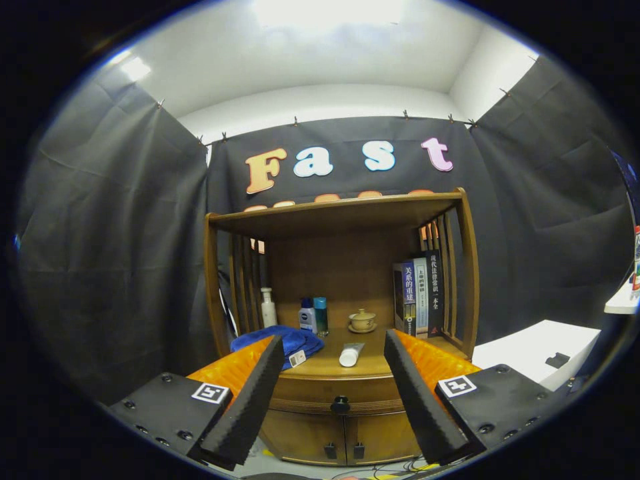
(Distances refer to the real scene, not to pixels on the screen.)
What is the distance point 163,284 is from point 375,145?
60.21 inches

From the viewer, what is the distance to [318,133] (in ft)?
4.357

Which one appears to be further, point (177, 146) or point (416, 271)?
point (177, 146)

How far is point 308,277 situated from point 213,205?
91.6 centimetres

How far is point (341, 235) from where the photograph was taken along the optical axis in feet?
2.570

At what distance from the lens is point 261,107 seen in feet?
5.433

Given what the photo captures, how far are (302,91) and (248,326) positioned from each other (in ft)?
7.464

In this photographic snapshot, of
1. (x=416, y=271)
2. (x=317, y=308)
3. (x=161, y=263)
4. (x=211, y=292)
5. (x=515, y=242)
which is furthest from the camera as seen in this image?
(x=515, y=242)

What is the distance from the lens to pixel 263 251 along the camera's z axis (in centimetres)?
79.7

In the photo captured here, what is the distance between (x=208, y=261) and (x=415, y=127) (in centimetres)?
161.4

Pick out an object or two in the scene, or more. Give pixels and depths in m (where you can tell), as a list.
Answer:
- lidded tea cup [362, 321]: 0.634 m
- white table [540, 351]
- blue cloth [285, 339]
- wooden cabinet [366, 233]: 0.778 m
- white pump bottle [269, 309]: 0.670 m
- dark round knob [340, 403]: 0.341 m

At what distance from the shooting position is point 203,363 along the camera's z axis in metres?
0.947

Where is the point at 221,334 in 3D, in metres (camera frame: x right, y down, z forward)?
(-0.240, 0.255, 0.439)

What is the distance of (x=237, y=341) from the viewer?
0.461 metres

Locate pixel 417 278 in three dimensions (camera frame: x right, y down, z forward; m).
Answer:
(0.259, 0.116, 0.532)

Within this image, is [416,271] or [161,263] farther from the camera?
[161,263]

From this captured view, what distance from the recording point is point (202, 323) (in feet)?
3.434

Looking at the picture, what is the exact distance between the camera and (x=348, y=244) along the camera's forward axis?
2.568 feet
